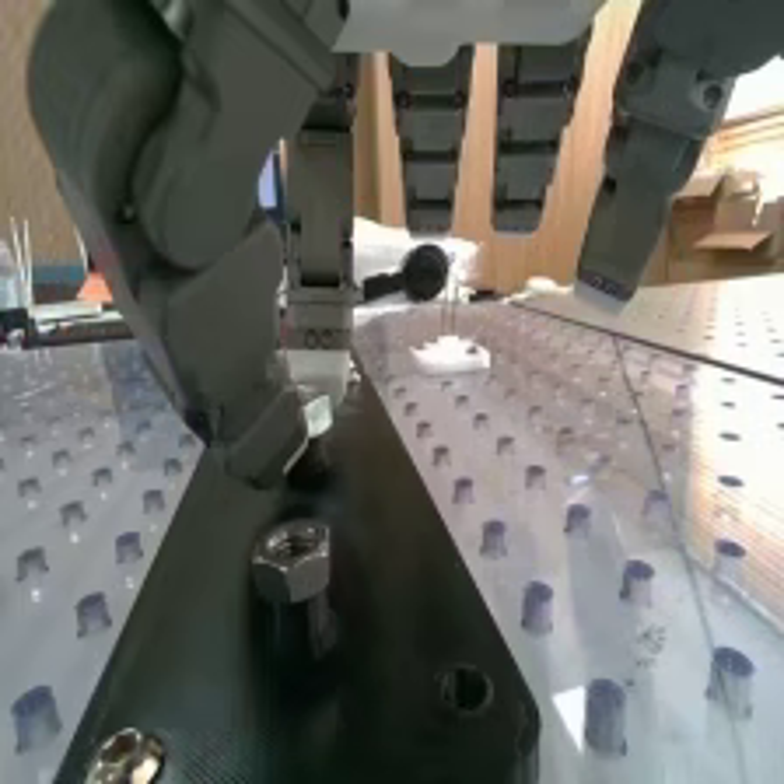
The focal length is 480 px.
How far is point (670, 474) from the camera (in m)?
0.15
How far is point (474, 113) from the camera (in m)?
2.71
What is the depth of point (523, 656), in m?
0.09
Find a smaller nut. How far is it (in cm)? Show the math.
Position in the image: (288, 565)
Edges: (290, 523), (290, 603)
Apparent size = 603 − 523 = 80 px
Physical size ≈ 1.3 cm
Depth = focal length × physical size ÷ apparent size = 480 × 1.3 ÷ 80 = 7.8 cm
